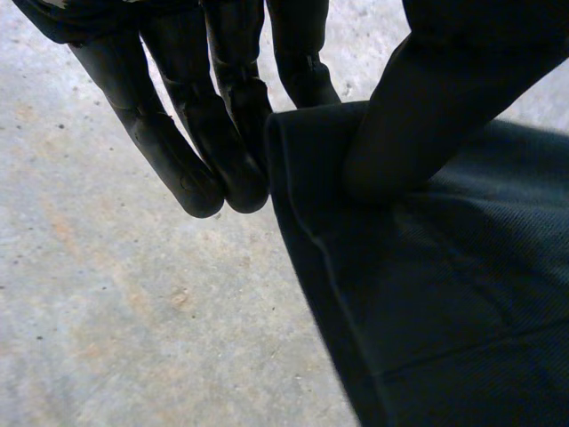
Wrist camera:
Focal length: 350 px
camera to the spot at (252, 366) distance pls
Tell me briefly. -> Seen from the camera, the spot at (252, 366) lies at a depth of 53.8 cm.
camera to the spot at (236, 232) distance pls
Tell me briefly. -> Seen from the camera, the spot at (236, 232) lies at a depth of 57.1 cm.
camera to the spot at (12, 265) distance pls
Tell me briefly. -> Seen from the camera, the spot at (12, 265) lies at a depth of 52.5 cm.
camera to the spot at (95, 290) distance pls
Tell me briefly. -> Seen from the camera, the spot at (95, 290) lies at a depth of 53.3 cm.
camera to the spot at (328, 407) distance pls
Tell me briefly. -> Seen from the camera, the spot at (328, 407) lies at a depth of 54.3 cm.
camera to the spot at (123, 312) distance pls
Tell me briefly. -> Seen from the camera, the spot at (123, 312) lies at a depth of 53.2 cm.
